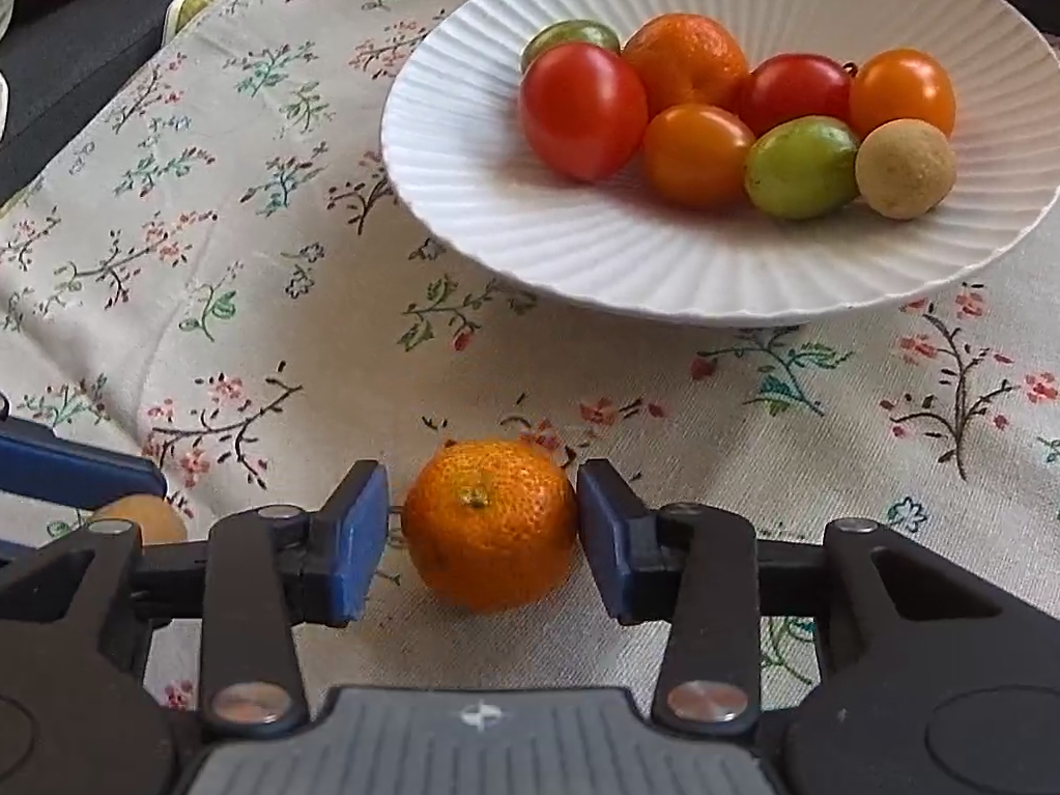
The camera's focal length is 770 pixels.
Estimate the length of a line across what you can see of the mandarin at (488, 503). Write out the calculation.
Real size ~ 3.4 cm
Edges: (488, 439), (488, 614)
Size in pixels = 614 - 439 = 175 px
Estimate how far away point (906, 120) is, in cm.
16.9
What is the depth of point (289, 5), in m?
0.412
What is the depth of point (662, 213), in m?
0.219
